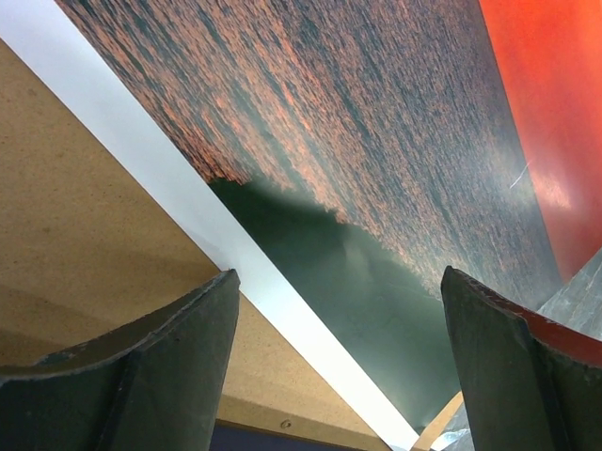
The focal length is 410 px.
- Find the distance between the point at column 163, row 139 and the camera.
[A] 13 cm [B] 46 cm [C] 25 cm [D] 7 cm
- [A]
- Work out how far the point at column 196, row 107 is from the camera's viewpoint.
[A] 21 cm [B] 13 cm [C] 51 cm [D] 32 cm
- [B]
- Which is the far one, the point at column 507, row 81 or the point at column 330, row 36?
[A] the point at column 507, row 81 [B] the point at column 330, row 36
- [A]
